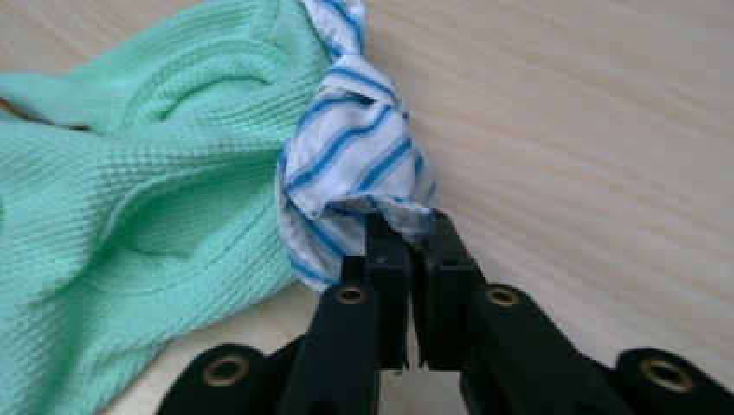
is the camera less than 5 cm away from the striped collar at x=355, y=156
no
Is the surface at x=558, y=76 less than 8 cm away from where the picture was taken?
no
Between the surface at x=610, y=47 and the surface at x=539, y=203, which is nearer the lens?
surface at x=539, y=203
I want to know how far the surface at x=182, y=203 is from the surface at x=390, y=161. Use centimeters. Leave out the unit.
6.8
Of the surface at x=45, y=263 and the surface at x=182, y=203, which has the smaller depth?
surface at x=45, y=263
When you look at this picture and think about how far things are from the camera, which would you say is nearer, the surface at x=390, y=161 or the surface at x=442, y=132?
surface at x=390, y=161
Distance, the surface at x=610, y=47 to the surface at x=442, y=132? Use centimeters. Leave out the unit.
10.1
